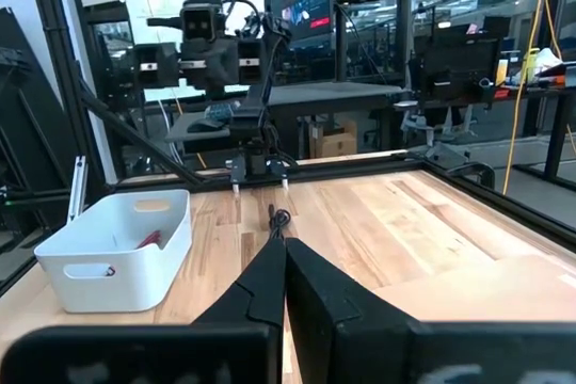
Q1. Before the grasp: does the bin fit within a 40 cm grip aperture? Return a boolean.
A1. True

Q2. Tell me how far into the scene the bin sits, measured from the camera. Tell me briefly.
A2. Approximately 37.2 cm.

